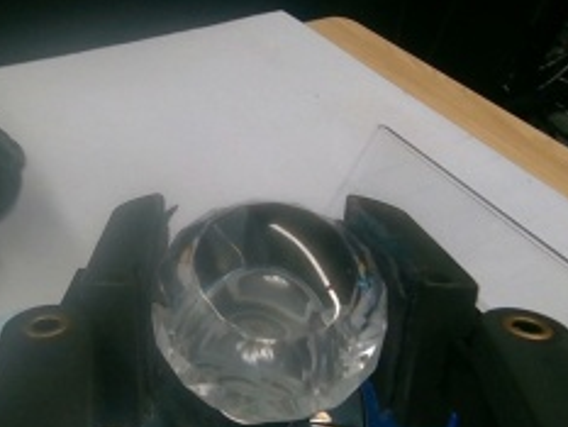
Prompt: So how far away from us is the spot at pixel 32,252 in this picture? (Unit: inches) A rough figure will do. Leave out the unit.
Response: 12

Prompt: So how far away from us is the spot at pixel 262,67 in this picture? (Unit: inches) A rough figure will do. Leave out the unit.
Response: 20

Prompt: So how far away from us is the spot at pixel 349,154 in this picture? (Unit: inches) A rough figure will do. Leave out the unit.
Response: 17

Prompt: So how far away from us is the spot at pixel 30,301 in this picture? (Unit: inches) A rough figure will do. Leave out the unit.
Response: 11

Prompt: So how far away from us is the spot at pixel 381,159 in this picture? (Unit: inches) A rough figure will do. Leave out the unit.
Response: 12

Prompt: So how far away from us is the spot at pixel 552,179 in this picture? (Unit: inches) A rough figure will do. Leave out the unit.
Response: 19

